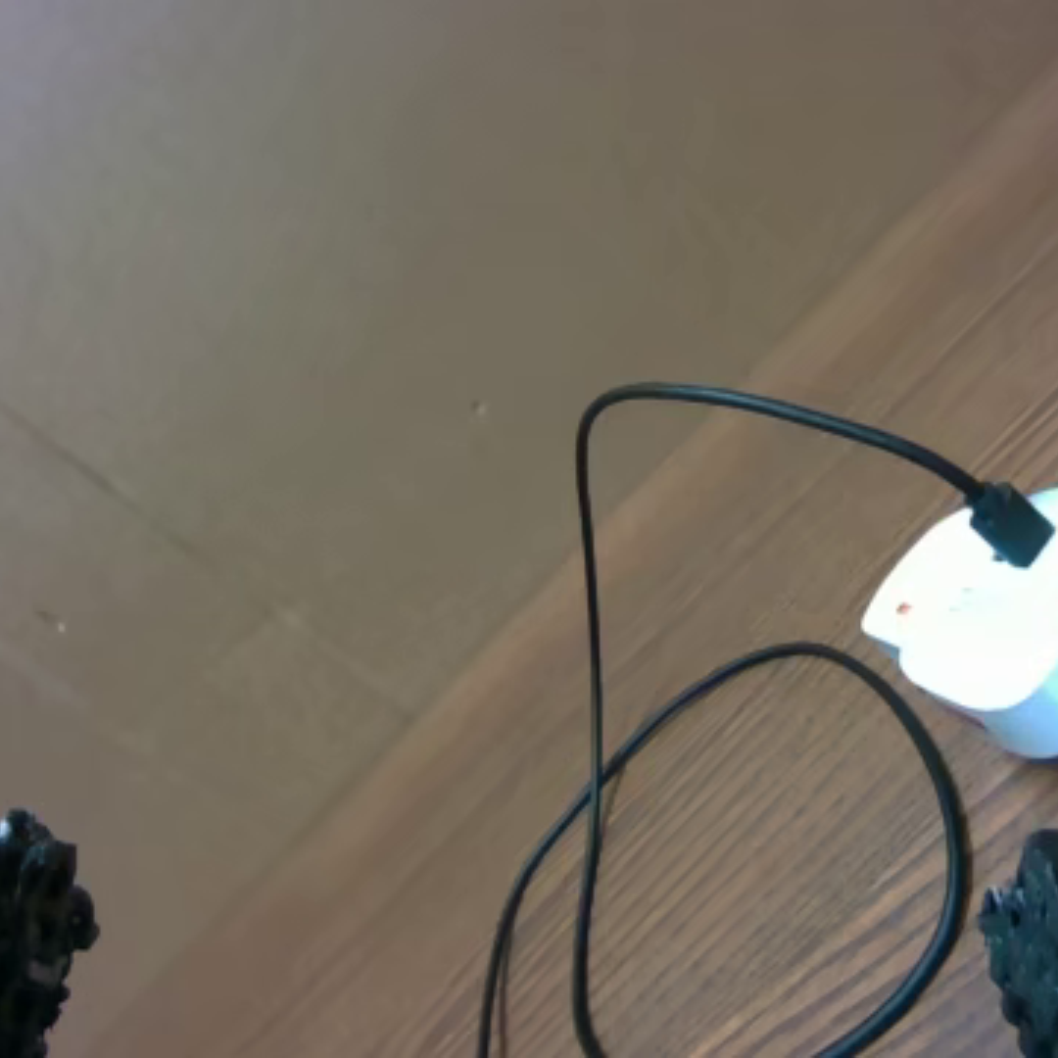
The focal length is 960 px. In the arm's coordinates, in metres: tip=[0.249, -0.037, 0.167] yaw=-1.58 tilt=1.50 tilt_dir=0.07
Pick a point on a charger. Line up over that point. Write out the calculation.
Charger: at (1033, 636)
Going straight down, the gripper lands: below the image
Error right in the image ≈ 0.036 m
Error up in the image ≈ 0.132 m
Image right, in the arm's axes = (cos(yaw), sin(yaw)) = (cos(-1.58), sin(-1.58)) = (-0.009, -1.000)
Image up, in the arm's axes = (-sin(yaw), cos(yaw)) = (1.000, -0.009)
Move = error right × image right + error up × image up = 0.036 × (-0.009, -1.000) + 0.132 × (1.000, -0.009) = (0.132, -0.037) m
New position = tip + move = (0.249, -0.037) + (0.132, -0.037) = (0.381, -0.074) m
Distance to move = √(0.132² + (-0.037)²) = 0.137 m
Lined up before the move (within 0.02 m)? 0.137 ≥ 0.02, so no
